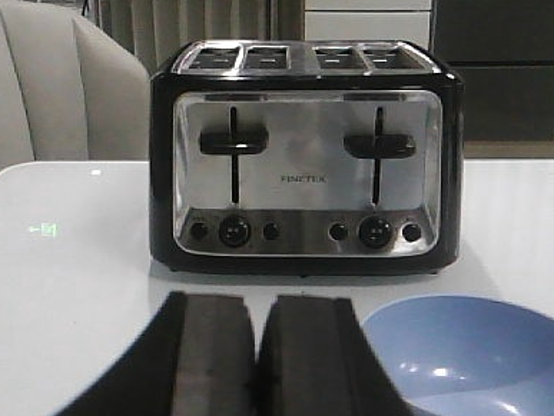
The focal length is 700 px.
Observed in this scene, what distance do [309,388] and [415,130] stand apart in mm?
482

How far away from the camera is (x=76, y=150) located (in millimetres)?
1599

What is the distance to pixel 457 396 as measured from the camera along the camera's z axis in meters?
0.434

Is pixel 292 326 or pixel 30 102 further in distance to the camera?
pixel 30 102

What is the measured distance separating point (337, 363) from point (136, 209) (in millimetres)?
687

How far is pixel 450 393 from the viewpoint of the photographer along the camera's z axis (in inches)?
17.17

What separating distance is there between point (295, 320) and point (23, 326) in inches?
18.38

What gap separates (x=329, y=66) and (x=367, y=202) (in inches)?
4.80

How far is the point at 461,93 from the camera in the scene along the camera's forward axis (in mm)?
553

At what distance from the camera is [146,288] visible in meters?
0.584

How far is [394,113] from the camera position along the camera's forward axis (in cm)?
54.7

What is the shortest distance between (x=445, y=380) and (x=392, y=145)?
7.31 inches

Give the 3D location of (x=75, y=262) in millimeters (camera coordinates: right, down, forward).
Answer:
(-182, 49, 632)

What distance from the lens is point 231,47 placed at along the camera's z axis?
706mm

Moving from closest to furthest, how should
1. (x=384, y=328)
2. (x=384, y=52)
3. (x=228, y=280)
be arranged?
(x=384, y=328) < (x=228, y=280) < (x=384, y=52)

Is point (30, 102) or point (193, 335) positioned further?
point (30, 102)

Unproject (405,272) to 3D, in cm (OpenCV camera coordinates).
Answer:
(10.6, 5.3, 58.3)

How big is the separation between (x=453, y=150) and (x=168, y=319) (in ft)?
1.578

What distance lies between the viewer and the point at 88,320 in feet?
1.748

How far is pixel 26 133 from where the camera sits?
1533 millimetres

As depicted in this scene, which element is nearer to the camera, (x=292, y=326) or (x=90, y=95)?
(x=292, y=326)

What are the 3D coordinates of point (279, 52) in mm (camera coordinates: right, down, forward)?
(3, -152, 678)

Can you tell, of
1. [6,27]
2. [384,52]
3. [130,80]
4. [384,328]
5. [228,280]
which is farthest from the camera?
[130,80]
